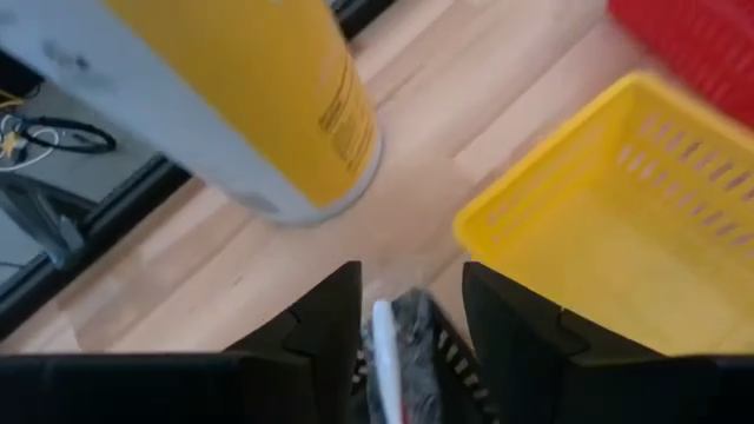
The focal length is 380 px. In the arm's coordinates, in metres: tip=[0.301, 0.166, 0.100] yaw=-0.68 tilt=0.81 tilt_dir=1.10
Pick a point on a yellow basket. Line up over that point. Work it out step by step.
Yellow basket: pixel (610, 223)
Where the gripper would land: (434, 317)
Gap right in the image ≈ 0.093 m
Gap up in the image ≈ 0.052 m
Image right, in the arm's axes = (cos(yaw), sin(yaw)) = (cos(-0.68), sin(-0.68)) = (0.778, -0.629)
Image up, in the arm's axes = (-sin(yaw), cos(yaw)) = (0.629, 0.778)
Move = gap right × image right + gap up × image up = 0.093 × (0.778, -0.629) + 0.052 × (0.629, 0.778) = (0.105, -0.018) m
New position = tip + move = (0.301, 0.166) + (0.105, -0.018) = (0.406, 0.148) m
Distance to move = √(0.105² + (-0.018)²) = 0.107 m
Already lined up (within 0.02 m)? 0.107 ≥ 0.02, so no
